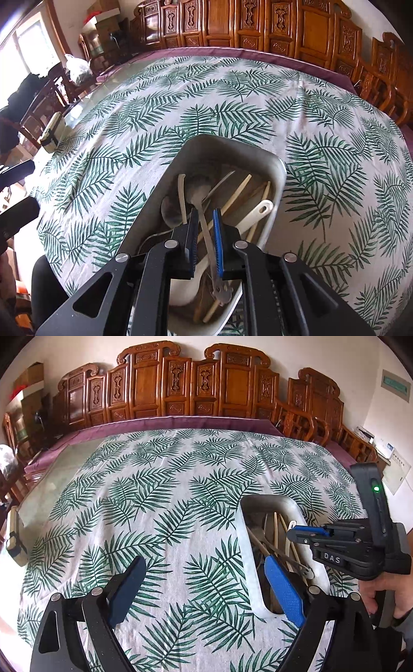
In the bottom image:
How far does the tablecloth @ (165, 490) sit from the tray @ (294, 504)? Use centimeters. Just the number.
27.9
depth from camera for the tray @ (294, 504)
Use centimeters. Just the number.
29.3
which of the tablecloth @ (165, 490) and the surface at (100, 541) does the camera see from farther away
tablecloth @ (165, 490)
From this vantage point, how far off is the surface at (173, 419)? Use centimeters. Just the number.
104.1
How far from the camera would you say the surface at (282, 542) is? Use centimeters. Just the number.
28.1
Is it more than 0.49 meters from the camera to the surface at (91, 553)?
No
